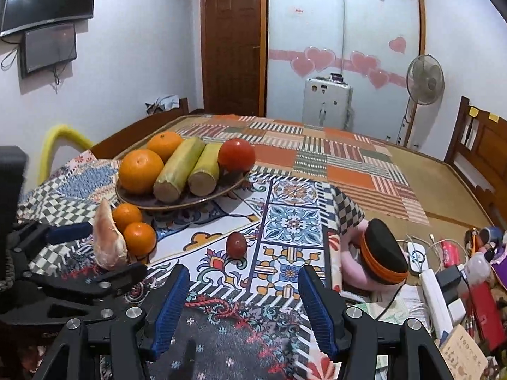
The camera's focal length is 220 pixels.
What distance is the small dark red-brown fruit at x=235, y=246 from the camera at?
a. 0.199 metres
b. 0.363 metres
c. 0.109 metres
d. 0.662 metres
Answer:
a. 0.199 metres
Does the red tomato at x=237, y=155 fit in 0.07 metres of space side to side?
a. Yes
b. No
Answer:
a. Yes
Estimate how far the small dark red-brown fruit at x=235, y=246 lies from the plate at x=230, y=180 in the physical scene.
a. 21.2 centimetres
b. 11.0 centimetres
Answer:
b. 11.0 centimetres
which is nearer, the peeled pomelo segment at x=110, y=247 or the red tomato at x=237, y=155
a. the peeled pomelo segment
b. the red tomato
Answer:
a. the peeled pomelo segment
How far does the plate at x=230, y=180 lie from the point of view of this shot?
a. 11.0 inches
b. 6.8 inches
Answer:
a. 11.0 inches
